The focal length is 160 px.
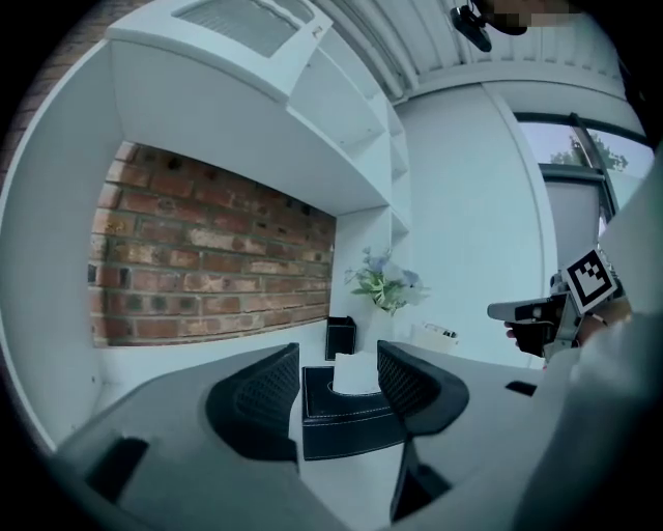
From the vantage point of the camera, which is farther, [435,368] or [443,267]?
[443,267]

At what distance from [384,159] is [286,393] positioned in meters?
0.64

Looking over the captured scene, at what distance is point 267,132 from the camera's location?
212 millimetres

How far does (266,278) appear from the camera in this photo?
479 millimetres

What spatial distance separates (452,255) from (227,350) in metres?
1.07

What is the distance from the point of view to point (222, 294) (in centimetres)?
37.4

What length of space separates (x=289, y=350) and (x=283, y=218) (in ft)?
1.63

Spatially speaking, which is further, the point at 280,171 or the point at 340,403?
the point at 280,171

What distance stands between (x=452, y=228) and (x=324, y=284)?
78.6 cm

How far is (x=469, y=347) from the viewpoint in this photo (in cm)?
65.4

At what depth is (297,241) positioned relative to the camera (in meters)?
0.57

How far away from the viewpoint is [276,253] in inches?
19.80

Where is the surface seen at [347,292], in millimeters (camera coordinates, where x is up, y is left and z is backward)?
(-95, -44, -545)

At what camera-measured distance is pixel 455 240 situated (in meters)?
0.76

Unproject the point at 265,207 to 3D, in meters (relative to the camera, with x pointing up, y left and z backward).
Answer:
(0.187, 0.223, -0.463)

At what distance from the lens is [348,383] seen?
7.87 inches

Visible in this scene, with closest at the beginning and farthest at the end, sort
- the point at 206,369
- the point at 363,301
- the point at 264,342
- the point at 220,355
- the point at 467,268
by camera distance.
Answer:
the point at 206,369, the point at 220,355, the point at 264,342, the point at 363,301, the point at 467,268
